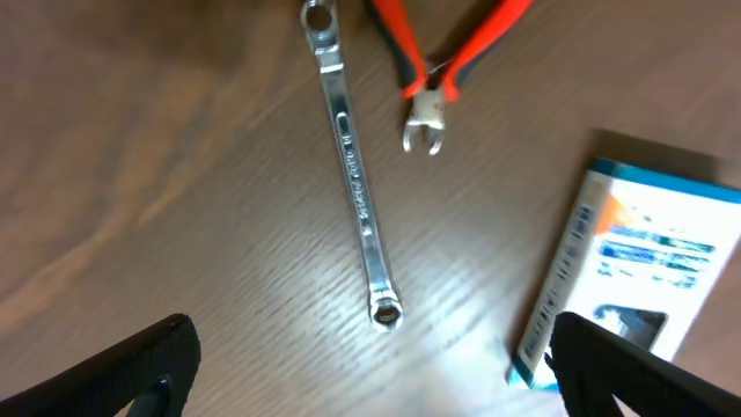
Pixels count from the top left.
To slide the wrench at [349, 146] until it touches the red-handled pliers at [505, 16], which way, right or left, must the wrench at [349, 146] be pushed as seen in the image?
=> right
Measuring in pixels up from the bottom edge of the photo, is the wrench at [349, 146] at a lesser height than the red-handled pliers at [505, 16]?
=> yes
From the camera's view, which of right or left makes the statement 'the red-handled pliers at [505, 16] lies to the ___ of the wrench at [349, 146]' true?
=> right
